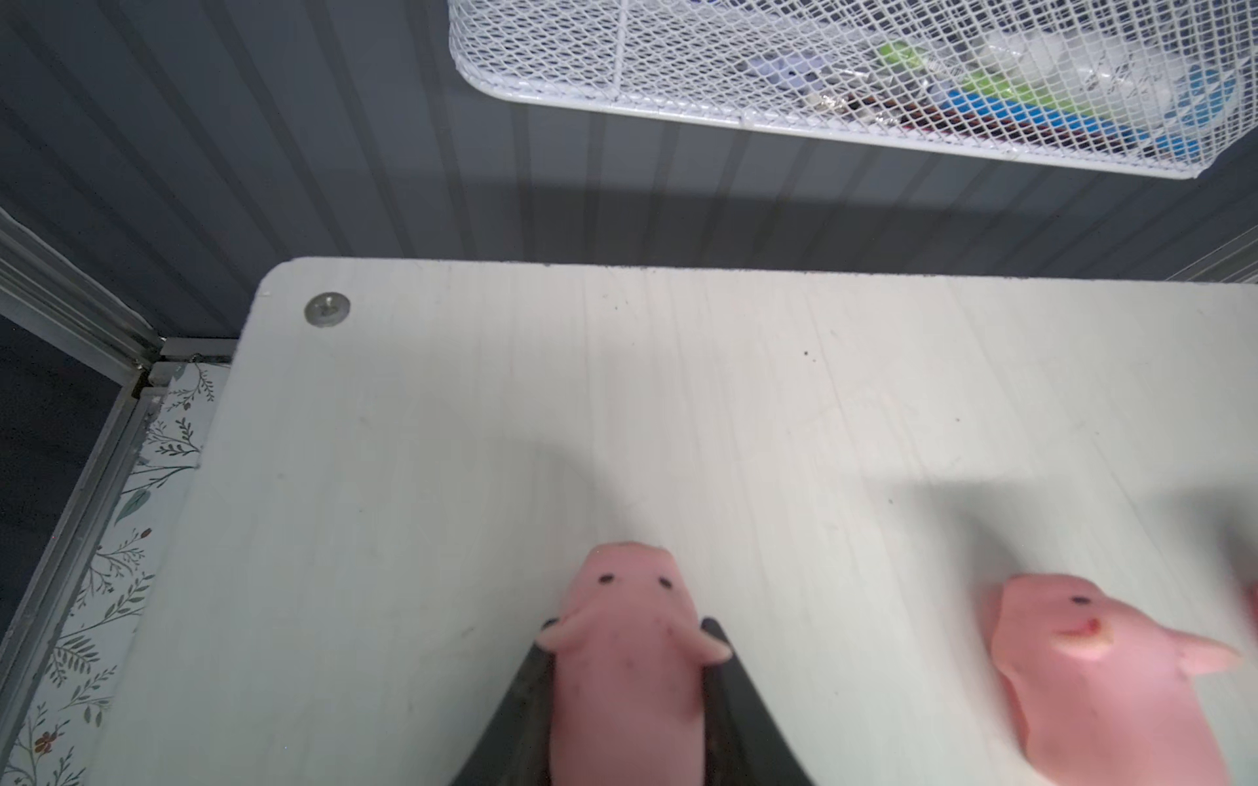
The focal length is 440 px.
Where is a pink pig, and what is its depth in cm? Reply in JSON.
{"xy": [631, 648], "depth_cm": 8.0}
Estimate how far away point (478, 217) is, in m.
0.392
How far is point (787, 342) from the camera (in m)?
0.148
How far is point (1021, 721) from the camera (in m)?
0.106
